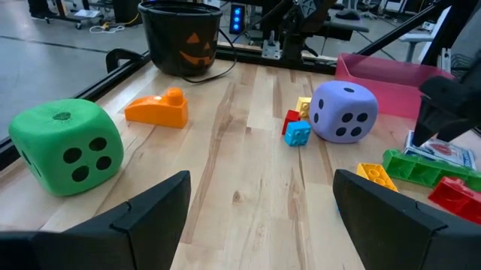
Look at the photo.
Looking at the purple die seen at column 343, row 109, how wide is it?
About 103 millimeters.

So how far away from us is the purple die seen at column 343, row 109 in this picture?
About 360 millimeters.

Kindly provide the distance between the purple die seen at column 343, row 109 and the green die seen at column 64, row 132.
About 345 millimeters.

